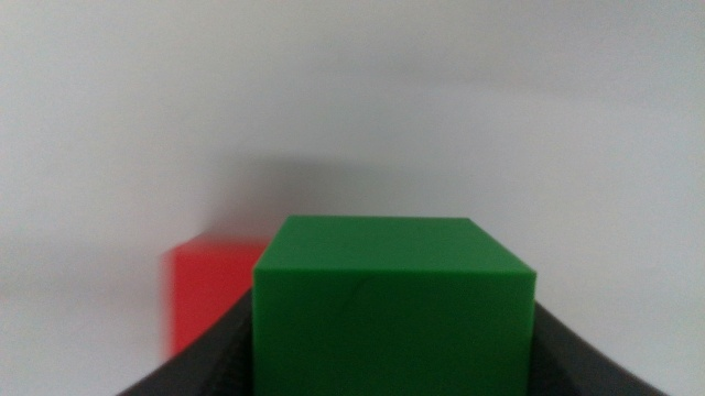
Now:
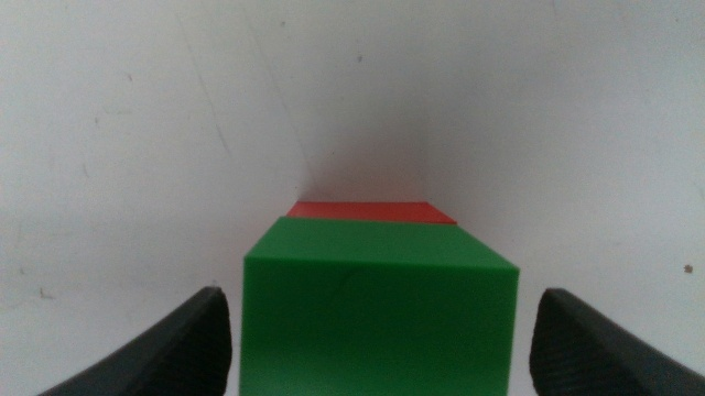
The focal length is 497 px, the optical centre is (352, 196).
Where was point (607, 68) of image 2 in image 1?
[433, 150]
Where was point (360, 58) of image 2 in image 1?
[258, 132]
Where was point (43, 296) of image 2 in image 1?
[5, 293]
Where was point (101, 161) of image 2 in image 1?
[59, 194]
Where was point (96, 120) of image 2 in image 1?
[58, 164]
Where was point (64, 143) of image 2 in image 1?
[32, 179]
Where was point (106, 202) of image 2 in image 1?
[60, 225]
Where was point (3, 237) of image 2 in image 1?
out of view
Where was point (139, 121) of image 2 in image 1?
[90, 166]
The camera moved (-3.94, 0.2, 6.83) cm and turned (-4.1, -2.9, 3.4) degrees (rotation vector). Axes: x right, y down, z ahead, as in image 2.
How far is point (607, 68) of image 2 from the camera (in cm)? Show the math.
Match in image 1: (433, 150)
Lens distortion: small
With the camera's turn undone = (433, 150) rotated by (4.1, 2.9, -3.4) degrees = (456, 108)
Disparity in x = 456 − 607 = -151 px
Pixels from centre = 456 − 352 = 104 px
Depth = (focal length × move right − pixels from centre × move ahead) ÷ disparity = (497 × (-3.94) − 104 × 6.83) ÷ (-151) = (-1958.18 − 710.32) ÷ (-151) = -2668.5 ÷ (-151) = 17.7 cm
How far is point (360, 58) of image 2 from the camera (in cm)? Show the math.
Match in image 1: (258, 132)
Lens distortion: small
With the camera's turn undone = (258, 132) rotated by (4.1, 2.9, -3.4) degrees = (278, 101)
Disparity in x = 278 − 360 = -82 px
Pixels from centre = 278 − 352 = -74 px
Depth = (focal length × move right − pixels from centre × move ahead) ÷ disparity = (497 × (-3.94) − (-74) × 6.83) ÷ (-82) = (-1958.18 − (-505.42)) ÷ (-82) = -1452.76 ÷ (-82) = 17.7 cm
